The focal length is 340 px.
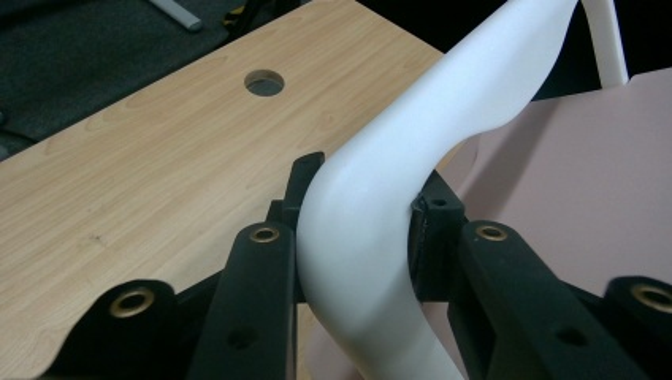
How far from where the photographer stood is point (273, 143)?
0.385 m

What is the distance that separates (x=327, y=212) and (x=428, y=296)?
0.122 feet

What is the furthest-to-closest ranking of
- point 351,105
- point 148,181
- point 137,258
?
point 351,105 > point 148,181 > point 137,258

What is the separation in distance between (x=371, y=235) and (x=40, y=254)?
32.6cm

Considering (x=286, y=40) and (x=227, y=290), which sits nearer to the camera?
(x=227, y=290)

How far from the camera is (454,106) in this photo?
96 mm

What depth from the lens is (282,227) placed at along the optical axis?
8.1 cm

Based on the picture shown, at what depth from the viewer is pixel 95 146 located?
0.346 meters

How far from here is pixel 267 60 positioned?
455 mm

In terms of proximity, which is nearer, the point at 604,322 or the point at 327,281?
the point at 604,322

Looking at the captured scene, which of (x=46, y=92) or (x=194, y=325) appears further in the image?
(x=46, y=92)

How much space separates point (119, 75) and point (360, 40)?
1.135 m

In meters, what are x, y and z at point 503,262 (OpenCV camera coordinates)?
(0.033, 0.014, 0.067)

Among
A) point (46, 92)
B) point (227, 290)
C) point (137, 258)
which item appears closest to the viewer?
point (227, 290)

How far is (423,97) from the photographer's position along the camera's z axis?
9.4cm

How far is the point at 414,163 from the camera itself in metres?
0.089

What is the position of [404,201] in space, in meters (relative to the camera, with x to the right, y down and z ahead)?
(0.018, 0.003, 0.089)

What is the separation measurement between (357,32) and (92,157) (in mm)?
389

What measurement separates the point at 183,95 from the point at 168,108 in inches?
0.96

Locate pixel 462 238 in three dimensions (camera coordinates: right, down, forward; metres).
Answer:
(0.029, 0.011, 0.077)

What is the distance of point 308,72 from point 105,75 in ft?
3.793

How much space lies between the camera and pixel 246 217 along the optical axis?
13.08 inches

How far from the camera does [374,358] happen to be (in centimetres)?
9.7
